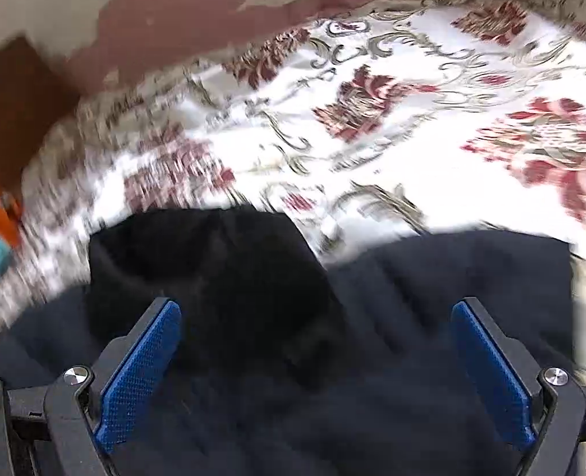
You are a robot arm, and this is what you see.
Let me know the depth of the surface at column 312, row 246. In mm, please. About 319 millimeters
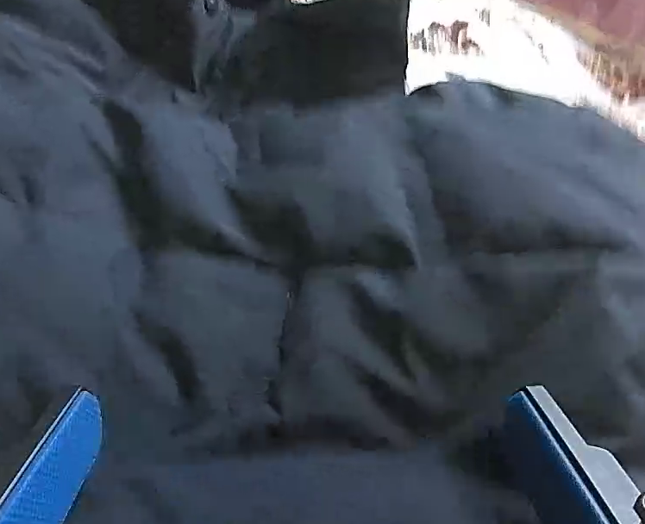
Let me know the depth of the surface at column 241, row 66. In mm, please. About 278 millimeters
